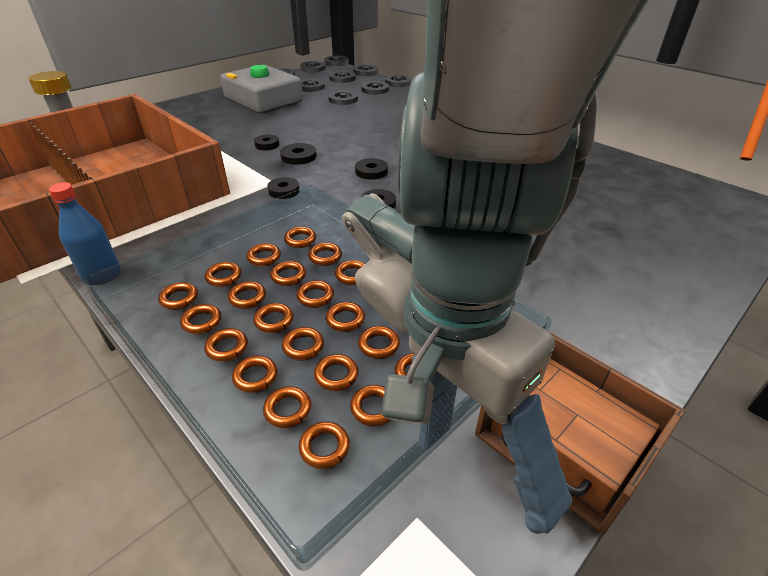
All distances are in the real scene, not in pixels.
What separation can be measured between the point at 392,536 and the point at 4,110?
9.063 ft

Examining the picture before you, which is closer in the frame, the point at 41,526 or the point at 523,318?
the point at 523,318

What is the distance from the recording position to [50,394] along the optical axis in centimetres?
162.8

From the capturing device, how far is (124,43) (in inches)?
67.29

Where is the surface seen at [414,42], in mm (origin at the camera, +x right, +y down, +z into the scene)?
(203, -1630, 3158)

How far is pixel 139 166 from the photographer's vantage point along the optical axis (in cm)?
94.0

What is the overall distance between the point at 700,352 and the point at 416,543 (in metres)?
0.54

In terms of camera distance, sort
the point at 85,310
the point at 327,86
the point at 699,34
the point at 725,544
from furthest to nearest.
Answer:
the point at 85,310
the point at 327,86
the point at 699,34
the point at 725,544

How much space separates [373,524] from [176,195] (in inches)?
31.43

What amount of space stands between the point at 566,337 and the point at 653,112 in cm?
208.1

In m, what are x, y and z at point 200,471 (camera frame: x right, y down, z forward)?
(-0.547, 0.547, 1.417)

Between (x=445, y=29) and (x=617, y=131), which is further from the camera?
(x=617, y=131)

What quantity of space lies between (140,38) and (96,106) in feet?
2.33

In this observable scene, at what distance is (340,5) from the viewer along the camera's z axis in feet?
6.88

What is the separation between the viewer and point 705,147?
7.317 feet

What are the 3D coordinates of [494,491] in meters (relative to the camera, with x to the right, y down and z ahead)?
(0.133, 0.244, 0.571)

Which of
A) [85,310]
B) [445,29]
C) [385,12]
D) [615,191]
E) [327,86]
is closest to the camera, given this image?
[445,29]

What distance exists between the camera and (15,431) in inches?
59.73

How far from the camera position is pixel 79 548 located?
1.25 meters

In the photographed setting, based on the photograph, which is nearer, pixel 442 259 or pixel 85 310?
pixel 442 259

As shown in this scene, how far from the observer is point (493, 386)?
277 mm

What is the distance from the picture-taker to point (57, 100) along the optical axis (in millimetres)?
1236

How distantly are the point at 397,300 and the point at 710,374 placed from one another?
185.0cm
